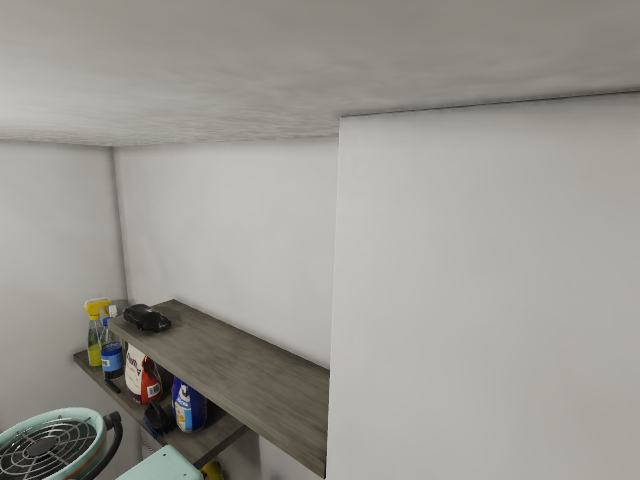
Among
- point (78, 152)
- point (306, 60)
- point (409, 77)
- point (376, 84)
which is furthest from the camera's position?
point (78, 152)

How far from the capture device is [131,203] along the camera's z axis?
1.30m

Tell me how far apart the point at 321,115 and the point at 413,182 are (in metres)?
0.15

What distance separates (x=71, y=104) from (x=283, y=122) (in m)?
0.27

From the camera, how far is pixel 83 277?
1.31 meters

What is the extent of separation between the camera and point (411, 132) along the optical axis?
38.0cm

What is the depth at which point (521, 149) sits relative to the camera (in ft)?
1.05

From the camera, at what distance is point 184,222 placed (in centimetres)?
109.9

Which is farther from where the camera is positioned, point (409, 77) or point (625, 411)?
point (625, 411)

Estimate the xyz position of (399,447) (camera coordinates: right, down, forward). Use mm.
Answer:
(111, 290, 456)

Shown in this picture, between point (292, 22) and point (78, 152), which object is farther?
point (78, 152)

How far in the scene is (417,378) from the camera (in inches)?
16.66

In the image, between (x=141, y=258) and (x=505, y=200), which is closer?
(x=505, y=200)

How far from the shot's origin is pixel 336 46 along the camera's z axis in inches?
7.54

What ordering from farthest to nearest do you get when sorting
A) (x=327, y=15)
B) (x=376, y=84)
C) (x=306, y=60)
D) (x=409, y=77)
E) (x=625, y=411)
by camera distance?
(x=625, y=411) → (x=376, y=84) → (x=409, y=77) → (x=306, y=60) → (x=327, y=15)

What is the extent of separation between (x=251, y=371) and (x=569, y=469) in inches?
24.86

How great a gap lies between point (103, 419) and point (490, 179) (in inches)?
39.10

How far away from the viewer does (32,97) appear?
1.209ft

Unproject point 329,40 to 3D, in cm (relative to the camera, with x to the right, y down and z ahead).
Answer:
(0.5, -11.2, 18.3)

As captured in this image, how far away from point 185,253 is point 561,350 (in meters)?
1.07

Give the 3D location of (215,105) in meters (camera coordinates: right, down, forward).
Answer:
(-0.123, -0.159, 0.384)

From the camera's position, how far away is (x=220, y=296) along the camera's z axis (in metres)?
1.04

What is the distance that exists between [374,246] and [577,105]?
0.25m
